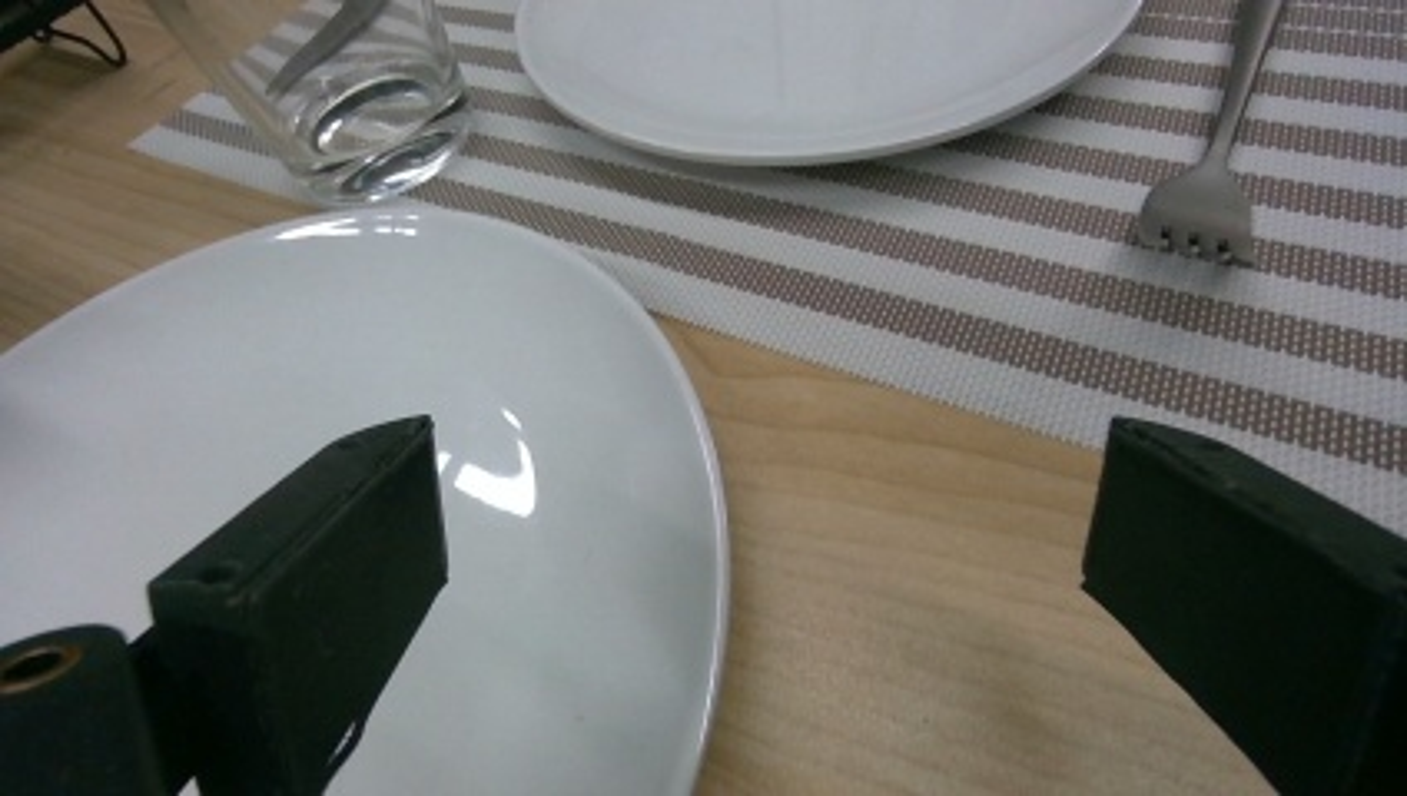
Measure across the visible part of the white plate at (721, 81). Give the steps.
Real size ≈ 15.0 cm
Opposite edges: (535, 82), (1070, 82)
Apparent size = 1070 − 535 = 535 px
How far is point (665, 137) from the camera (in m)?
0.196
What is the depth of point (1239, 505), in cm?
6.9
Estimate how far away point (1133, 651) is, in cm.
12.5
